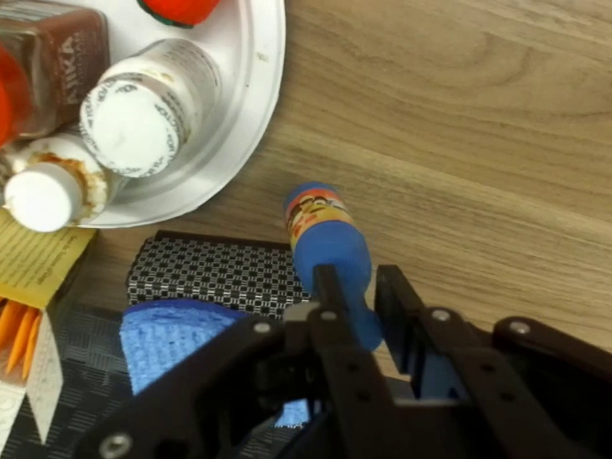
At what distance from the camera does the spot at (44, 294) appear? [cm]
About 23.8 cm from the camera.
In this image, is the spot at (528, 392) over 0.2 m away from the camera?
nope
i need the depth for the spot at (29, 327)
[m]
The depth is 0.245 m.
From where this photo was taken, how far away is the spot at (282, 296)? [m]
It's 0.259 m away.
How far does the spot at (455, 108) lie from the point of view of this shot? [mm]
Maybe 268 mm.
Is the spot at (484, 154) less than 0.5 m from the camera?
yep
